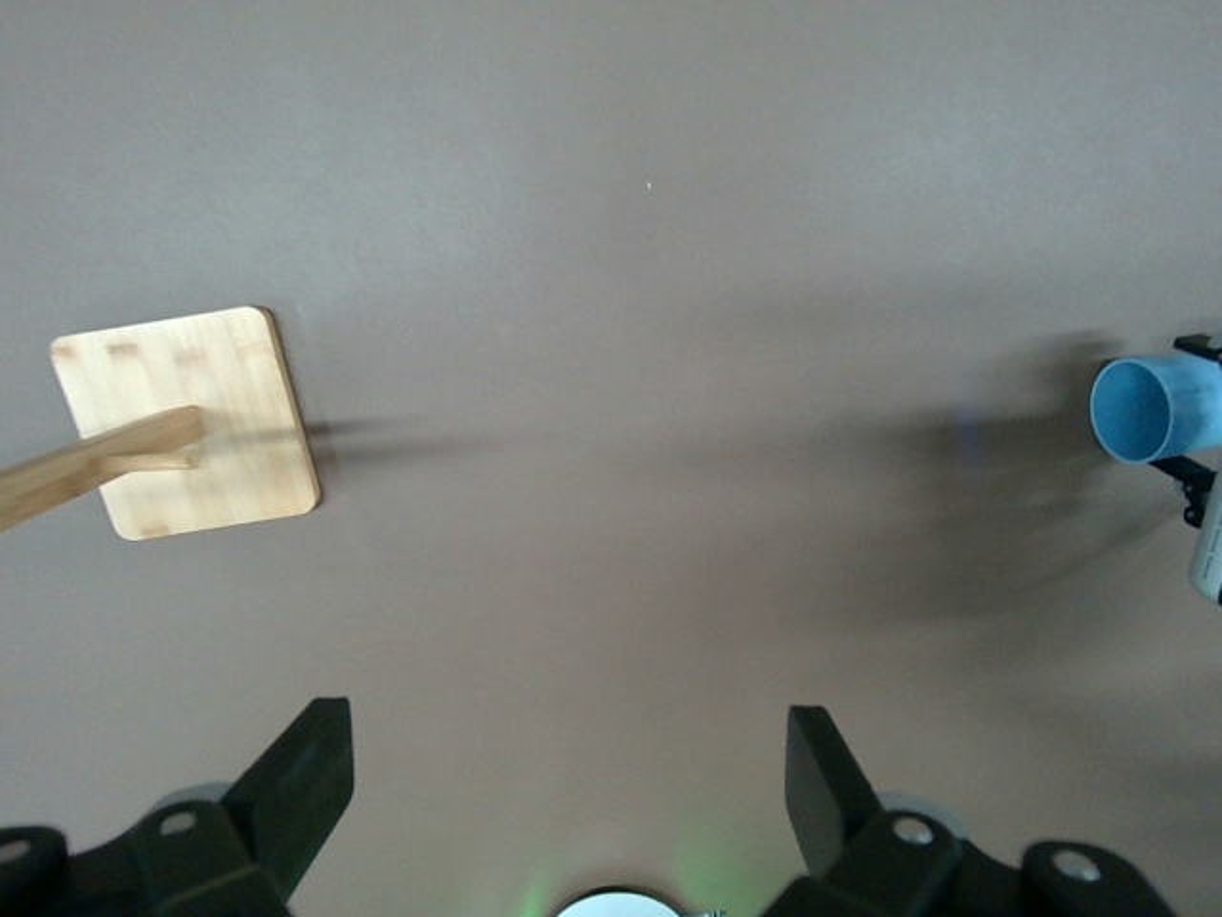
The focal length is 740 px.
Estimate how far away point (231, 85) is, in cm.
50.1
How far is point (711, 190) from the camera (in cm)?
53.1
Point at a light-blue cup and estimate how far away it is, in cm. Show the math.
Position in the image: (1156, 405)
Edges: (1156, 356), (1156, 459)
Size in pixels = 459 - 356 = 103 px
Actual size: about 7.4 cm
Depth = focal length * actual size / size in pixels = 740 * 7.4 / 103 = 53.2 cm
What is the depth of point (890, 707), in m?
0.65
